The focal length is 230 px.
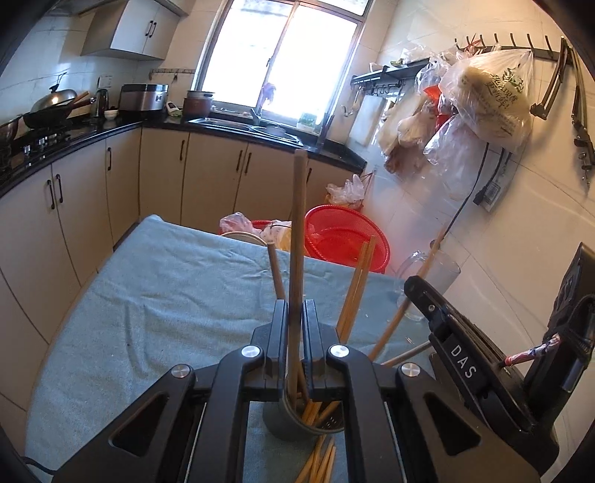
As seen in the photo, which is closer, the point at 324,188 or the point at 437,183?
the point at 437,183

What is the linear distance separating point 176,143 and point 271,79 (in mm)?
931

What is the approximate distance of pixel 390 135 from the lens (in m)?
0.860

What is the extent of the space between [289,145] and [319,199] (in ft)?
1.269

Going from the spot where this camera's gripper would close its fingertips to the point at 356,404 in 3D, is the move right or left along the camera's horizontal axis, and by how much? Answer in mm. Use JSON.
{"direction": "right", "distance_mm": 18}

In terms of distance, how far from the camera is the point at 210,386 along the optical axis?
6.3 cm

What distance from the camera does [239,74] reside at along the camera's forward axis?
55.37 inches

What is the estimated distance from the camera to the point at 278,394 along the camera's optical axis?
2.66 inches

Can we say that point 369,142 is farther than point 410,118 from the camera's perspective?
Yes

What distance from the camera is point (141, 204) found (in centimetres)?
134.4

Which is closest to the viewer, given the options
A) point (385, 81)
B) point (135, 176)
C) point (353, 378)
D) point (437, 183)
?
point (353, 378)

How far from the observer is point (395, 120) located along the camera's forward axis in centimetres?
87.6

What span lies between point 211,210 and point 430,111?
1.341 metres

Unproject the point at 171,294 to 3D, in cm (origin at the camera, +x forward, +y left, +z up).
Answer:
(31.1, 19.2, -7.3)

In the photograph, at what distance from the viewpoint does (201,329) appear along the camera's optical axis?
0.941ft

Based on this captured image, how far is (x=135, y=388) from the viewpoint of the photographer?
17.9 cm

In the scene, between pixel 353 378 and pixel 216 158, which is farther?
pixel 216 158

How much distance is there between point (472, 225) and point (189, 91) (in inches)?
70.94

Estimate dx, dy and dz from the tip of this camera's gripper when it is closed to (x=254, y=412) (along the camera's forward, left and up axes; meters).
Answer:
(0.088, 0.050, -0.162)

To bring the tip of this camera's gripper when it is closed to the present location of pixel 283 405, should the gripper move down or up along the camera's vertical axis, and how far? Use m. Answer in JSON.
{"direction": "down", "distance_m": 0.100}

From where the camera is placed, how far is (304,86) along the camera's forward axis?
1496 millimetres

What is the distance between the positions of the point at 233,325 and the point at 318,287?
0.190m

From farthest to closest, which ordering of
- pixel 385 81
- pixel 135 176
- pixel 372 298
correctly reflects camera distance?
1. pixel 135 176
2. pixel 385 81
3. pixel 372 298

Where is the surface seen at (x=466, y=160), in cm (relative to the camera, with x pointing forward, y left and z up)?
(49.6, -50.0, 25.6)

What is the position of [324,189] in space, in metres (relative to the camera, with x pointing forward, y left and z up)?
(1.372, -0.173, 0.359)

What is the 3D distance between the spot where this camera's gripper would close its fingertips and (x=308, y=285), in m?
0.309

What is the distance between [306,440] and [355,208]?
3.761 ft
